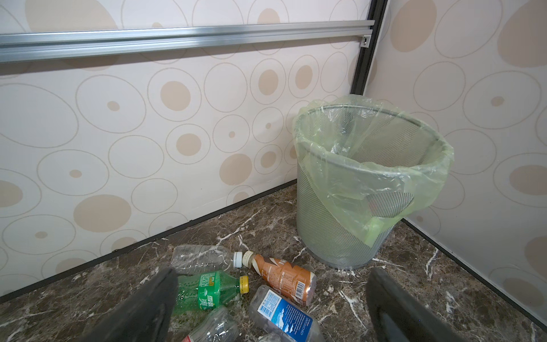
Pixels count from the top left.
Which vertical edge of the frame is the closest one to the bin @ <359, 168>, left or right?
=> Right.
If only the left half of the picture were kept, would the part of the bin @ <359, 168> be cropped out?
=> Yes.
